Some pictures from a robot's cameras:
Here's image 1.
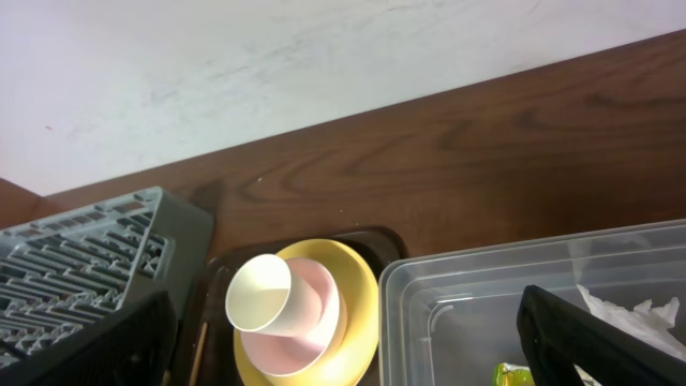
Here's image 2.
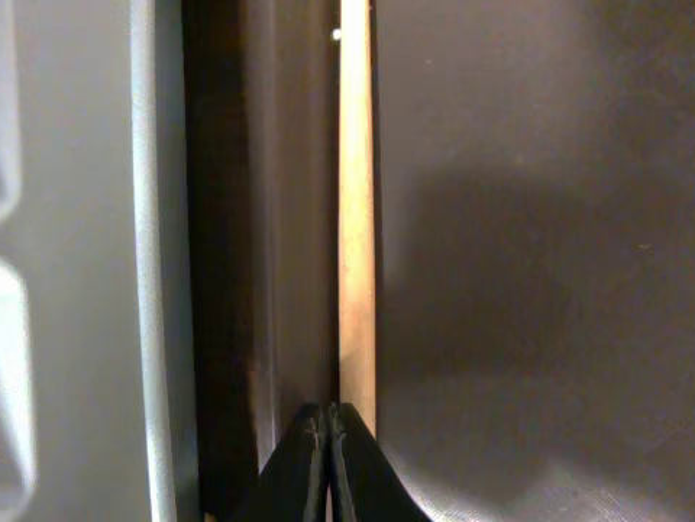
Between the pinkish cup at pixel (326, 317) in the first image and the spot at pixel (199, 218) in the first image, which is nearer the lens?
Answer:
the pinkish cup at pixel (326, 317) in the first image
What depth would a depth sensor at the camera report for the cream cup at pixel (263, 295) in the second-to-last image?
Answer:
34.2 cm
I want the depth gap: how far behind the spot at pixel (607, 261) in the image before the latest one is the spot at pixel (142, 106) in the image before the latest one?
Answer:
33.1 cm
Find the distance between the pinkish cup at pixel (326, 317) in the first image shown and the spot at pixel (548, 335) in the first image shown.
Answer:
30.2 cm
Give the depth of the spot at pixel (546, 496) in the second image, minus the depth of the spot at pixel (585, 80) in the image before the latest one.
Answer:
-30.3 cm
